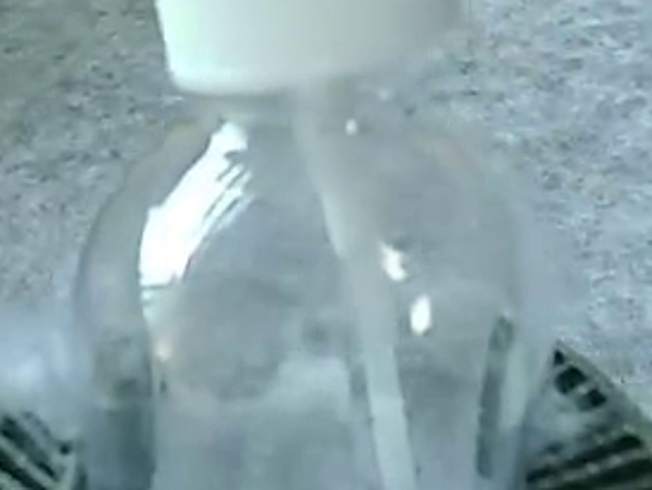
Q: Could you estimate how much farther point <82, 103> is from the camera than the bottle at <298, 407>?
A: about 225 millimeters
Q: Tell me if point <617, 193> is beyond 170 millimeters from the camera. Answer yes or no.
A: yes
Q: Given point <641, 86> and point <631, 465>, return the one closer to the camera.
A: point <631, 465>
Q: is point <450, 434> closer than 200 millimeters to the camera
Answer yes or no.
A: yes
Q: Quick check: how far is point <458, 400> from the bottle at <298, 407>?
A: about 13 millimeters
